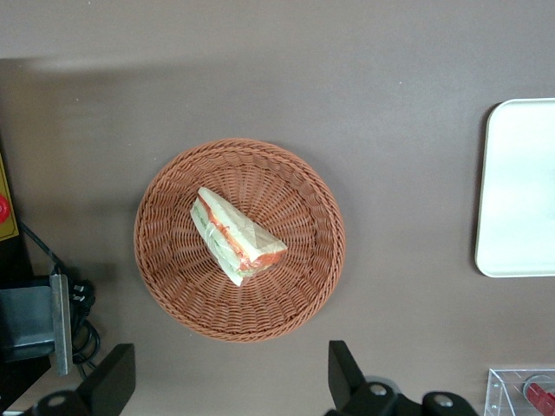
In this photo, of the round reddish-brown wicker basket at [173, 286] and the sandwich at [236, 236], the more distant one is the round reddish-brown wicker basket.
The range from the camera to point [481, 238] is 0.513 metres.
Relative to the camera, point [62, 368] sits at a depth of 0.462 metres.
